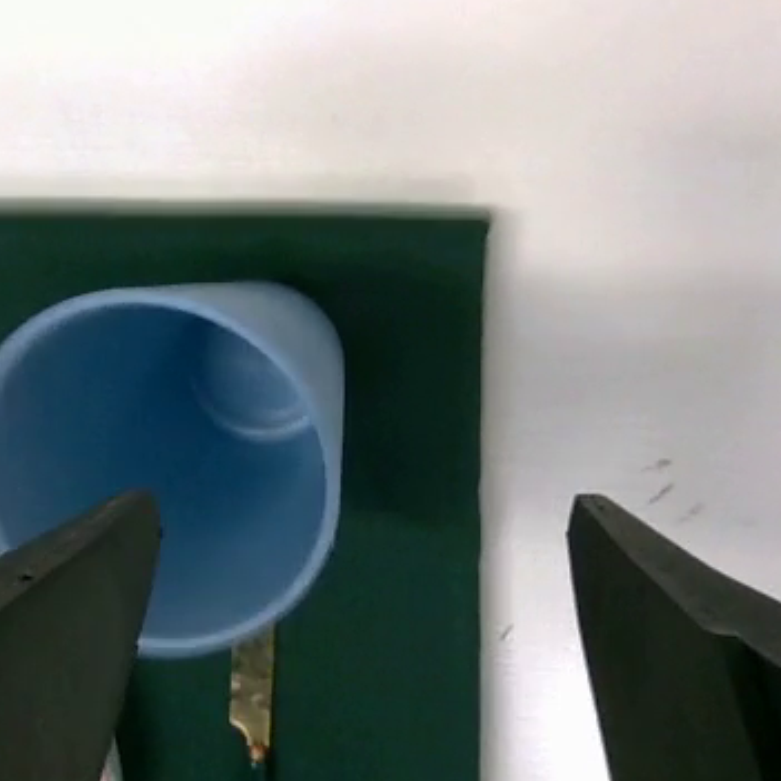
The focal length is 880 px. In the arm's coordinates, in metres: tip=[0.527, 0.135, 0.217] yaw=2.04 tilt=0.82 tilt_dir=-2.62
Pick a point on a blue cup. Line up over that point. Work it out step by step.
Blue cup: pixel (199, 394)
Where the gripper would land: (406, 429)
Offset right in the picture ≈ -0.079 m
Offset up in the picture ≈ 0.013 m
Picture right, in the arm's axes = (cos(yaw), sin(yaw)) = (cos(2.04), sin(2.04)) = (-0.452, 0.892)
Picture up, in the arm's axes = (-sin(yaw), cos(yaw)) = (-0.892, -0.452)
Move = offset right × picture right + offset up × picture up = -0.079 × (-0.452, 0.892) + 0.013 × (-0.892, -0.452) = (0.024, -0.076) m
Target = tip + move = (0.527, 0.135) + (0.024, -0.076) = (0.551, 0.059) m
Distance to move = √(0.024² + (-0.076)²) = 0.080 m
Lined up to begin with (within 0.02 m)? 0.080 ≥ 0.02, so no
